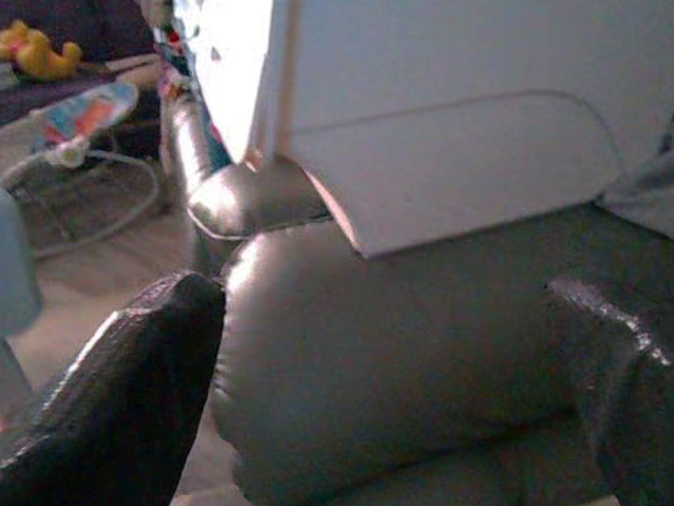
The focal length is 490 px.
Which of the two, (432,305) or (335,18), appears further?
(432,305)

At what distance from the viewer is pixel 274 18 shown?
0.985 ft

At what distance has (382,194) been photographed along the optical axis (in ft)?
1.396

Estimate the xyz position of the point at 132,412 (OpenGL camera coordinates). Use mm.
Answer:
(-27, -21, -66)

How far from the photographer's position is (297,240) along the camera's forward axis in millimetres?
508

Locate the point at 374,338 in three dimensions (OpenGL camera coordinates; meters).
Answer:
(0.032, -0.073, -0.425)

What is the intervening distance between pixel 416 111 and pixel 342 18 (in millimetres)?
95

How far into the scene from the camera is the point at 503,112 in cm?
40.8

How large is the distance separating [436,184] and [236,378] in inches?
9.35

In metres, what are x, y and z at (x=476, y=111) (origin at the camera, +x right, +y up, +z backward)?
(0.112, 0.113, -0.398)

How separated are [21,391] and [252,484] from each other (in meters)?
0.417

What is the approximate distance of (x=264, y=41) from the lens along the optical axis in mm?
311

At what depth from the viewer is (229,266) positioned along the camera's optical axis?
519 mm

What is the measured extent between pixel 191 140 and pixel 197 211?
1.664ft

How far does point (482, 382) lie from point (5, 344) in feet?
1.886

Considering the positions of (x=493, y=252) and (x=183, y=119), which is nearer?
(x=493, y=252)

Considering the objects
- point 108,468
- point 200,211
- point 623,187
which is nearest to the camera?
point 108,468

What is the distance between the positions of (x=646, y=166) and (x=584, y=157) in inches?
3.35

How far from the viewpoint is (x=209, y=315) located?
0.302 ft

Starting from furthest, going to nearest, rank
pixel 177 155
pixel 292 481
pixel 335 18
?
pixel 177 155, pixel 292 481, pixel 335 18

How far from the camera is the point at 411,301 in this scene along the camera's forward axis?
443 millimetres

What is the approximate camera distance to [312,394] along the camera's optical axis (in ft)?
1.336

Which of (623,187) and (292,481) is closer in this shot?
(292,481)
